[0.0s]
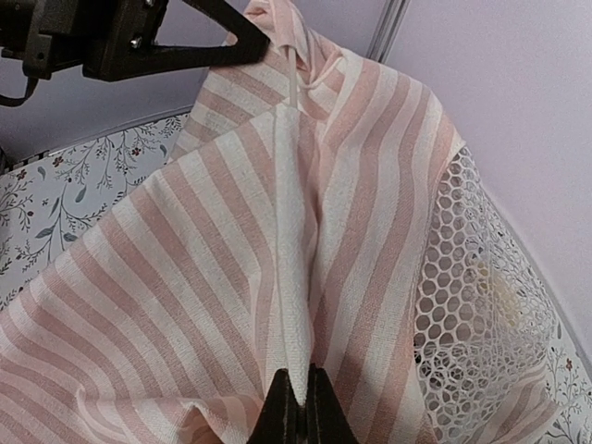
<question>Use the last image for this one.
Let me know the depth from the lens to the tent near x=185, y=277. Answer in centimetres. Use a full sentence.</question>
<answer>From the lens, the tent near x=185, y=277 is about 11.9 centimeters away.</answer>
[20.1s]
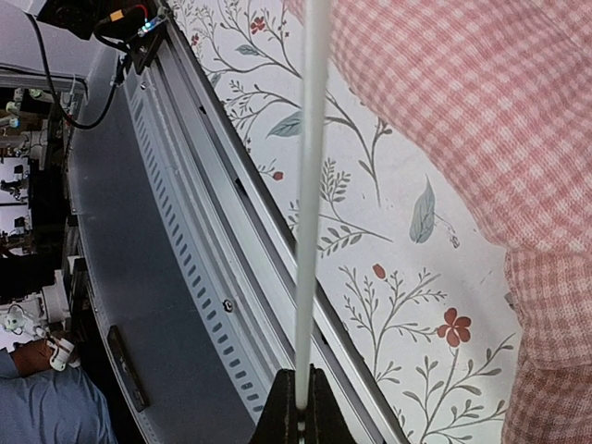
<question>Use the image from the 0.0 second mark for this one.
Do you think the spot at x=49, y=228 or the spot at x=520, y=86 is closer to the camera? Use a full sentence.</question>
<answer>Weighing the spot at x=49, y=228 against the spot at x=520, y=86 for camera distance, the nearer is the spot at x=49, y=228.</answer>
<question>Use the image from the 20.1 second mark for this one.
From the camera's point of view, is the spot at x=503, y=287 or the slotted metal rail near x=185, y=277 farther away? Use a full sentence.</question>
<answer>Seen from the camera, of the slotted metal rail near x=185, y=277 and the spot at x=503, y=287 the further one is the slotted metal rail near x=185, y=277.</answer>
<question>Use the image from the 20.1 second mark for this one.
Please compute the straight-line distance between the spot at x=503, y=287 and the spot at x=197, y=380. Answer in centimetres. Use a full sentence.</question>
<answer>The Euclidean distance from the spot at x=503, y=287 to the spot at x=197, y=380 measures 28.7 centimeters.</answer>
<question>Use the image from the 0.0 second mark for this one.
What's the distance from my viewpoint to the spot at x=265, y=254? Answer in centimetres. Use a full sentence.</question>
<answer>Measured from the camera, the spot at x=265, y=254 is 12.0 centimeters away.</answer>
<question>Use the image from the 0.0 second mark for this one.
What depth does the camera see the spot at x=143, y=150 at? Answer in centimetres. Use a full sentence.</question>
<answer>Along the camera's viewing axis, the spot at x=143, y=150 is 38.4 centimeters out.</answer>
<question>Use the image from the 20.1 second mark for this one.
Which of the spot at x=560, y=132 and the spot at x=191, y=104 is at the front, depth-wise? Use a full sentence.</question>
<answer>Out of the spot at x=560, y=132 and the spot at x=191, y=104, closest to the camera is the spot at x=560, y=132.</answer>
